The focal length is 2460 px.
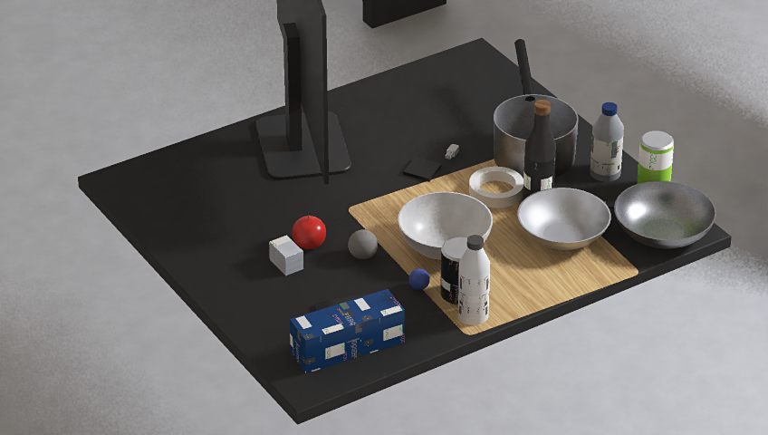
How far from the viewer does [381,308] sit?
445.9cm

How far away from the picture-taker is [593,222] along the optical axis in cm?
477.5

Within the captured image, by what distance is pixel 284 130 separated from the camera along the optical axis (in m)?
5.044

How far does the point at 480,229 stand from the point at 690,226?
1.353ft

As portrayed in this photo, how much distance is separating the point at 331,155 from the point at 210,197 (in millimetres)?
272

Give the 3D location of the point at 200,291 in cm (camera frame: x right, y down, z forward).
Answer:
(-34.5, 13.9, 462.6)

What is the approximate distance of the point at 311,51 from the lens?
184.53 inches

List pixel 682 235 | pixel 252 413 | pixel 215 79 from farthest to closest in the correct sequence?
pixel 215 79 → pixel 252 413 → pixel 682 235

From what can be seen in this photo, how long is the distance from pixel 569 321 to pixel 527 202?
1.245 meters

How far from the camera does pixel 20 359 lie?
5862 millimetres

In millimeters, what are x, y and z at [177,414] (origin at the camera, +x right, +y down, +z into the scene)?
(-479, 456, 5701)

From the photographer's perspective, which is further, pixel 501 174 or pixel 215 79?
pixel 215 79

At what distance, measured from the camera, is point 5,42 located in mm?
7005

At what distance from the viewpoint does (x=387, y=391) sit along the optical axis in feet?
18.921

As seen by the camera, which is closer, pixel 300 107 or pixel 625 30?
pixel 300 107

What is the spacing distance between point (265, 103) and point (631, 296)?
49.90 inches

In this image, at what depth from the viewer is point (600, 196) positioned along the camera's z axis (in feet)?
15.994
